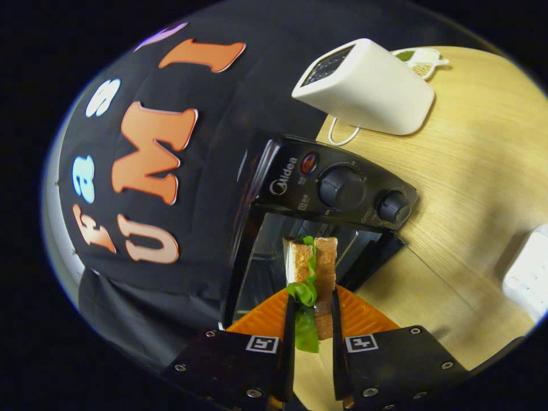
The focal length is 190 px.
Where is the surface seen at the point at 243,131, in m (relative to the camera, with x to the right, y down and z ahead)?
(-0.100, -0.252, 0.519)

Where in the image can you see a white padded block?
(536,271)

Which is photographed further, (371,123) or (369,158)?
(369,158)

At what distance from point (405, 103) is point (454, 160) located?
4.00 inches

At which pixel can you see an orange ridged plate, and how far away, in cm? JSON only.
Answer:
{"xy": [359, 319], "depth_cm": 7.7}

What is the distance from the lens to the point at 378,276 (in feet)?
0.70

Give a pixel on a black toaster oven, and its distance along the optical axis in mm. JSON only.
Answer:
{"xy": [334, 185], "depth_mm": 116}

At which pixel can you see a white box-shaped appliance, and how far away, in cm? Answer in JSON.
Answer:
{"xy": [368, 85], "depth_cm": 14.2}

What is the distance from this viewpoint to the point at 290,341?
68 mm

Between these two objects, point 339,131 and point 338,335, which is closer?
point 338,335

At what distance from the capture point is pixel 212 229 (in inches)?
26.77

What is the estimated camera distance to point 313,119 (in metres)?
0.52

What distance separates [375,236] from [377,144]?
20.7 cm

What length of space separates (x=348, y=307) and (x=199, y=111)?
60.9cm

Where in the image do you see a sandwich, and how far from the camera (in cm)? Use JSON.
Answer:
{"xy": [311, 274], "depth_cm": 12.4}

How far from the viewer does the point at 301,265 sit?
12.9 centimetres

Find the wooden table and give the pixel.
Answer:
[482, 171]

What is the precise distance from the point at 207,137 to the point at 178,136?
0.10 metres

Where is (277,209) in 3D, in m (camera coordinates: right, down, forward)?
(0.002, 0.003, 0.127)

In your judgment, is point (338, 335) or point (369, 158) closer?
point (338, 335)

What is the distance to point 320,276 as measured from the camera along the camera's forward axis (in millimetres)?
125

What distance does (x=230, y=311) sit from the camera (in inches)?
7.37

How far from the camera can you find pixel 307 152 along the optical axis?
0.11 m
